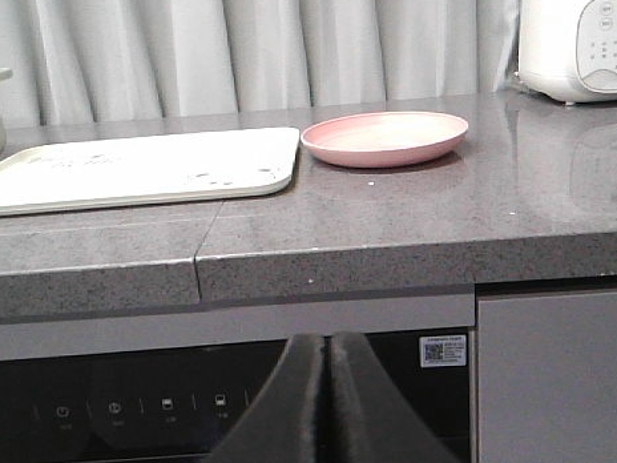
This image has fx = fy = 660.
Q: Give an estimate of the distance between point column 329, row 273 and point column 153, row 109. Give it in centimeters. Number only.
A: 71.7
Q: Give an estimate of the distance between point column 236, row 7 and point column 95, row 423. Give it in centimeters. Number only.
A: 72.7
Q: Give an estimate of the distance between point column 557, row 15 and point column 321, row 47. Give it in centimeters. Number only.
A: 38.9
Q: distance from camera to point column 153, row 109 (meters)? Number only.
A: 1.146
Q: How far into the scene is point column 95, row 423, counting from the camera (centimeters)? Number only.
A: 61.5
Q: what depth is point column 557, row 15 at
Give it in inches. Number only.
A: 35.0
